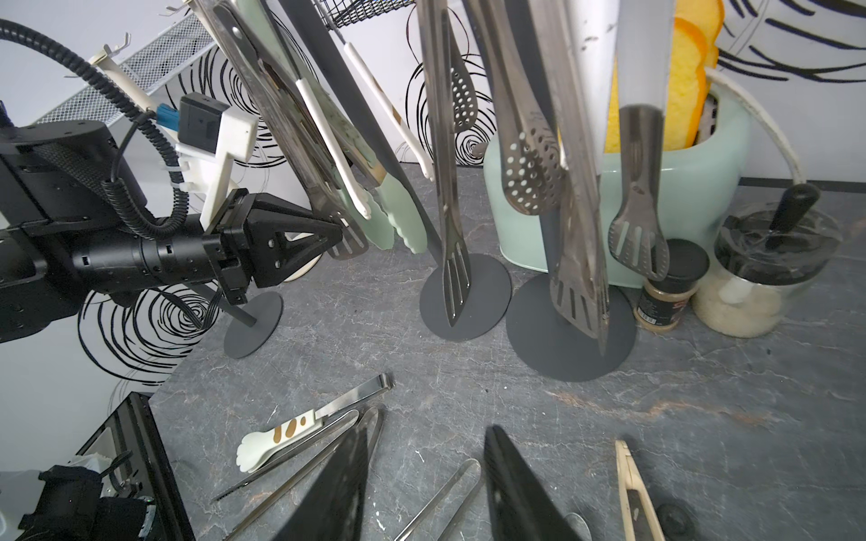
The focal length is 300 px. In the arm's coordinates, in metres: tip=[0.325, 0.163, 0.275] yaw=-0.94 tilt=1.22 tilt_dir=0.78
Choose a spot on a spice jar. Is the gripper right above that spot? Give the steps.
Spice jar: at (665, 294)
Going straight down, the gripper lands at: (534, 519)
Gap right in the picture ≈ 0.156 m
Gap up in the picture ≈ 0.141 m
Picture right, in the arm's axes = (cos(yaw), sin(yaw)) = (cos(-0.94), sin(-0.94)) = (0.590, -0.808)
Picture up, in the arm's axes = (-sin(yaw), cos(yaw)) = (0.808, 0.590)
Move = gap right × picture right + gap up × picture up = 0.156 × (0.590, -0.808) + 0.141 × (0.808, 0.590) = (0.206, -0.043) m
Target = tip + move = (0.325, 0.163) + (0.206, -0.043) = (0.531, 0.120) m
Distance to move = √(0.206² + (-0.043)²) = 0.210 m
Lined up (within 0.02 m)? 0.210 ≥ 0.02, so no
